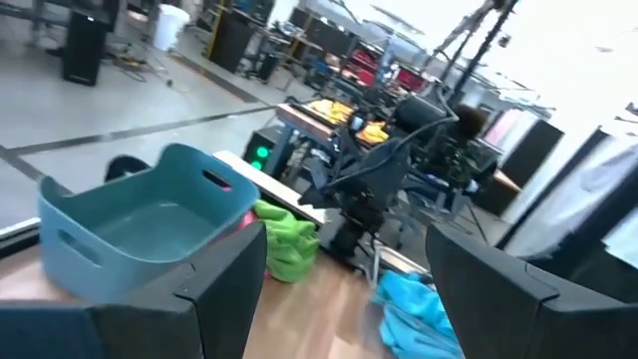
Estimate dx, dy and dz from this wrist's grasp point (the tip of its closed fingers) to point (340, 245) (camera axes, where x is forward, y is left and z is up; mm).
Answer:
(597, -32, -120)

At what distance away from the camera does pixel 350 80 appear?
325.0 centimetres

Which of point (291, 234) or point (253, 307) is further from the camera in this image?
point (291, 234)

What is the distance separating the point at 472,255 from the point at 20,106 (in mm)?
2993

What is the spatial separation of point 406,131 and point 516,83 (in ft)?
16.57

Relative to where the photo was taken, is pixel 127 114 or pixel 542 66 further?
pixel 542 66

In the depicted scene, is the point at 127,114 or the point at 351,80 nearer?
the point at 127,114

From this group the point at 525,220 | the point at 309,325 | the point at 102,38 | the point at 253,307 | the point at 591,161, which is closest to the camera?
the point at 253,307

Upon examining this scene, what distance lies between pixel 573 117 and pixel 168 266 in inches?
207.77

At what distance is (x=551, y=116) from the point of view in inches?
173.06

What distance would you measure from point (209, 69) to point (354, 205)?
5.26 metres

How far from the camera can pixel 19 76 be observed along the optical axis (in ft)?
8.18

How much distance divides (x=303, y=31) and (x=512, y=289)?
592.5 centimetres

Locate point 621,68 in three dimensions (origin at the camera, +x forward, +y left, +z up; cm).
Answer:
(376.3, -353.2, 133.9)

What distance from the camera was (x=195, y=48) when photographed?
568.4 centimetres

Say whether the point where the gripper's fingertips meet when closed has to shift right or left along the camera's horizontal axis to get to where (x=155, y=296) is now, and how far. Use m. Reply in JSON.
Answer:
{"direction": "left", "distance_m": 0.041}

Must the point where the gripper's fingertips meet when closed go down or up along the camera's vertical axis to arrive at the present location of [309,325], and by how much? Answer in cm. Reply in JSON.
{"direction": "down", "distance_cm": 20.9}

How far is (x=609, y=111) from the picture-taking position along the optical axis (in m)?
3.88

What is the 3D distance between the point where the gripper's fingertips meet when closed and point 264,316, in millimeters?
432

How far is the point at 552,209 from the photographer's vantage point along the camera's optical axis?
3.20m

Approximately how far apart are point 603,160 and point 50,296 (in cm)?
390.9

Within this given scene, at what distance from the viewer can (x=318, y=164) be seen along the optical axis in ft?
1.74

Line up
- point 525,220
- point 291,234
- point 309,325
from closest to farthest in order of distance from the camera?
point 309,325 < point 291,234 < point 525,220

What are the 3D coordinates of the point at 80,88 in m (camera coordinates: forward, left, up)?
(2.755, 2.078, 0.811)

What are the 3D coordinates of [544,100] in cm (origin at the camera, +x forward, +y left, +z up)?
(443.7, -310.3, 113.8)

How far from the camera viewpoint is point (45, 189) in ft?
1.16

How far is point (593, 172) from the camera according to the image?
2.98 m
